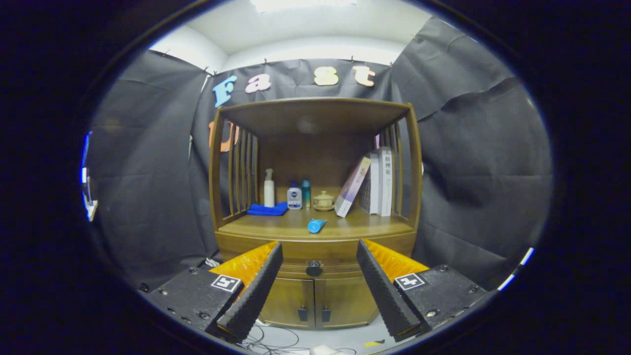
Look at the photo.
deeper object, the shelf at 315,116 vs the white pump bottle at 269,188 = the white pump bottle
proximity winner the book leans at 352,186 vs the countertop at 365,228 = the countertop
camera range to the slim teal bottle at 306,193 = 63.9 cm
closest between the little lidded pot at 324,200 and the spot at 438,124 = the little lidded pot at 324,200
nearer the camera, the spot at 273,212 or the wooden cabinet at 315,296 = the wooden cabinet at 315,296
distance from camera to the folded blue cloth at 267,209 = 52.0 cm
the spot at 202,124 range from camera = 93.9 cm
